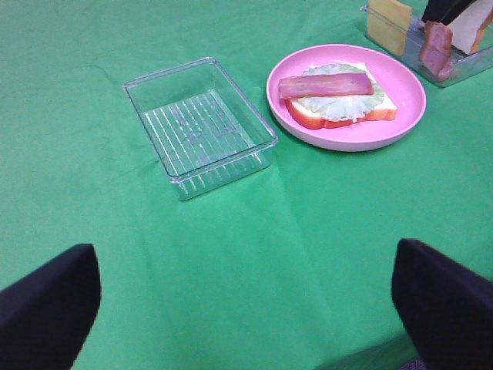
**Question:** I need the distance from the fingertips to the bread slice at (310, 119).
**Answer:** About 398 mm.

**Question:** In this image, is the plate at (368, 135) less than 600 mm from the tips of the fingers? Return a boolean.
**Answer:** True

**Question:** Does the bacon strip at (341, 84) lie on the left-hand or right-hand side of the gripper?
**Answer:** Right.

